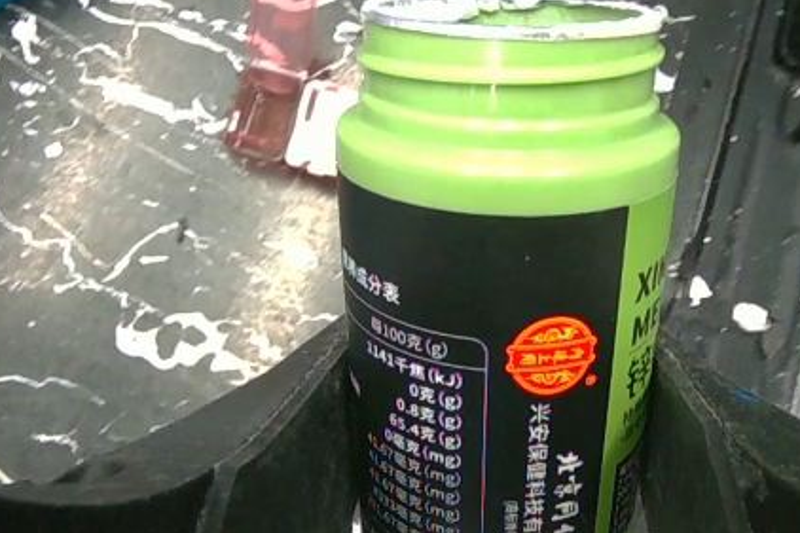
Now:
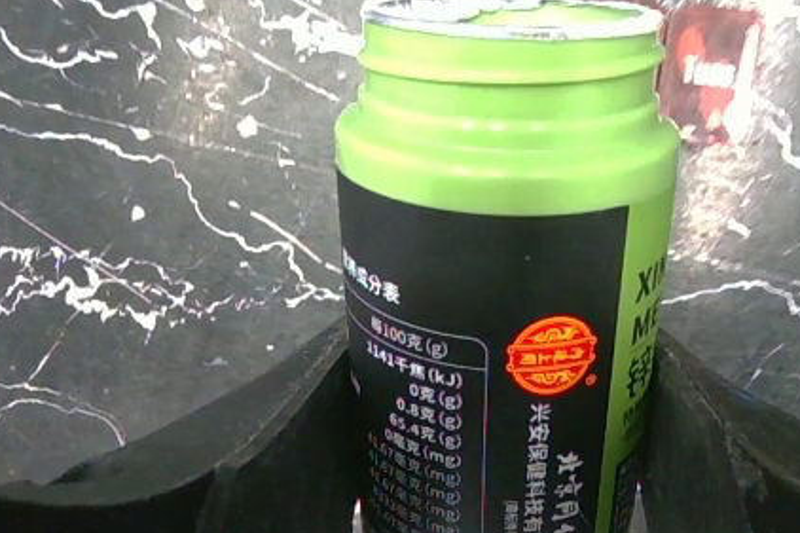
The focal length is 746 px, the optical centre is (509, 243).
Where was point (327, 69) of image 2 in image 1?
[125, 117]
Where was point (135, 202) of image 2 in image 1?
out of view
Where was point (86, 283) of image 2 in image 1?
out of view
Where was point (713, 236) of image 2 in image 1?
hidden
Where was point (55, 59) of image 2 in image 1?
out of view
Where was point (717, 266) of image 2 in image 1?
hidden
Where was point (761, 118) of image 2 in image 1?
hidden
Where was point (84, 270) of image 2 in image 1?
out of view
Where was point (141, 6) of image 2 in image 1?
out of view
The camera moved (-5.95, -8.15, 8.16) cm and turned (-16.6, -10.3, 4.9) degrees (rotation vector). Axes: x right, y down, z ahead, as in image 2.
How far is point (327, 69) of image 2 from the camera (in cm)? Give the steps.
Same point in image 1: (125, 117)
Lens distortion: small
Without the rotation = (125, 117) rotated by (16.6, 10.3, -4.9) degrees = (239, -75)
Disparity in y = -75 − 69 = -144 px
Pixels from centre = -75 − 243 = -318 px
Depth = (focal length × move down − pixels from centre × move ahead) ÷ disparity = (746 × (-8.15) − (-318) × 8.16) ÷ (-144) = (-6079.9 − (-2594.88)) ÷ (-144) = -3485.02 ÷ (-144) = 24.2 cm
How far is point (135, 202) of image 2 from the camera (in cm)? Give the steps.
Same point in image 1: out of view, so can't triangulate
Depth by eye ≈ 25.1 cm
